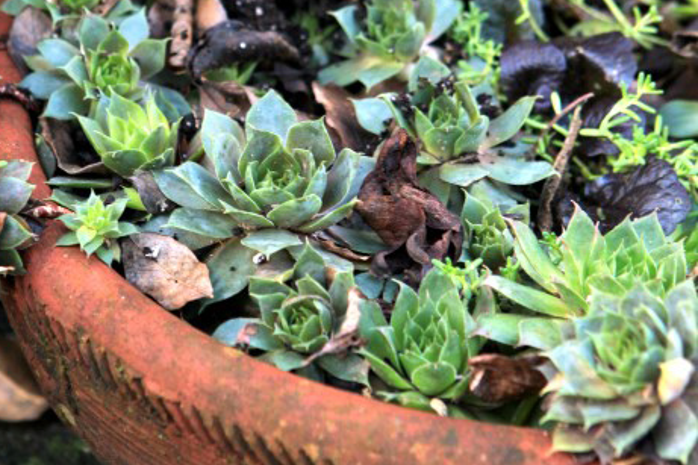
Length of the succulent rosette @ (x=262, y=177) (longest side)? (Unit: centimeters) 6.9 cm
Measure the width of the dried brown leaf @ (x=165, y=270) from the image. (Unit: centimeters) 2.0 cm
